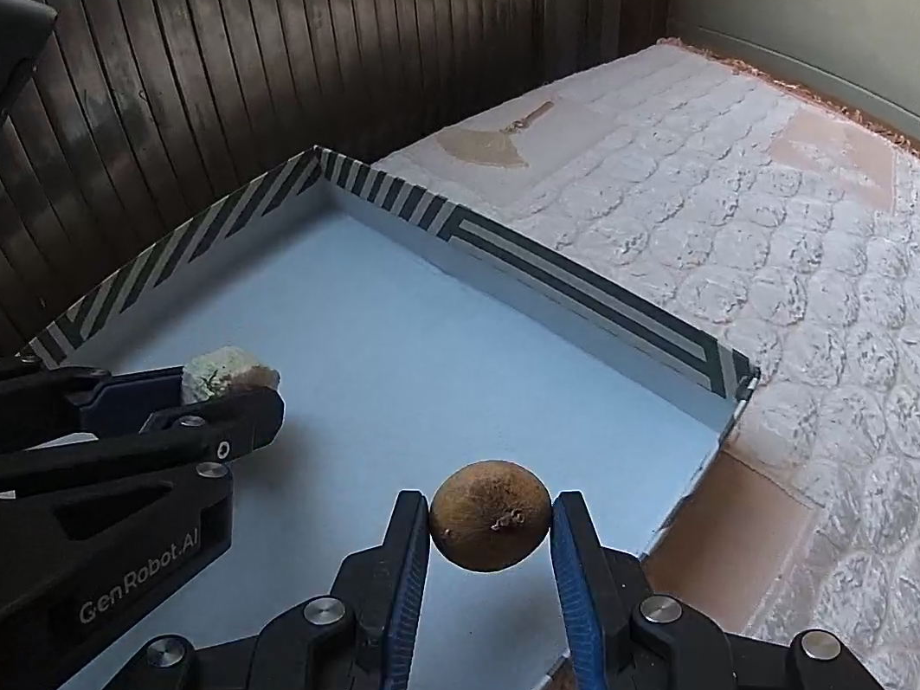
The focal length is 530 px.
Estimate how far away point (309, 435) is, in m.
0.178
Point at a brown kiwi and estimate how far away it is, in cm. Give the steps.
Position in the image: (491, 515)
Edge pixels: (430, 516), (550, 516)
Size in the image = 550 - 430 = 120 px
Actual size ≈ 2.6 cm
Distance from the camera = focal length × actual size / size in the image = 530 × 2.6 / 120 = 11.5 cm
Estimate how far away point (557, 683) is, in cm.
12.7
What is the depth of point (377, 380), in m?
0.192
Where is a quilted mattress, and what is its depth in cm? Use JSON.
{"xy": [779, 245], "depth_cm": 24.0}
